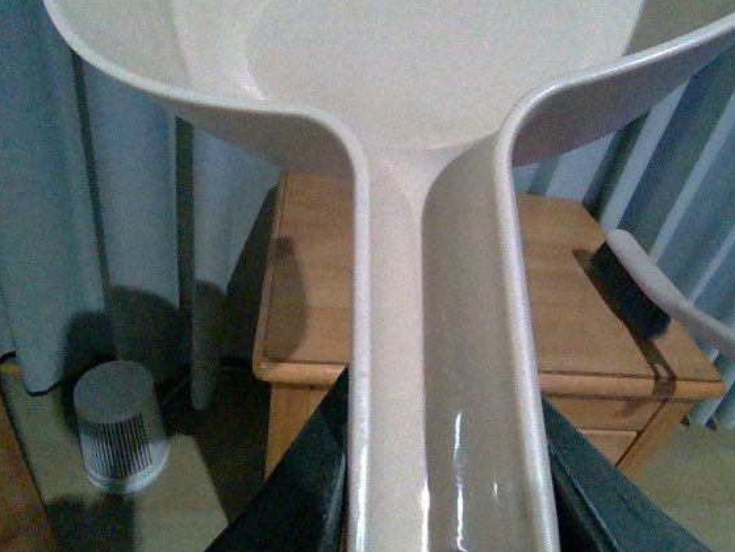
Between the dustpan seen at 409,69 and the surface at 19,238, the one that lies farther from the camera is the surface at 19,238.
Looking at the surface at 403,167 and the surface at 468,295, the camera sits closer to the surface at 468,295.
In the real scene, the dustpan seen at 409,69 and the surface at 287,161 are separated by 77 millimeters, point to point.
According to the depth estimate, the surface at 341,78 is 179 millimeters from the camera.
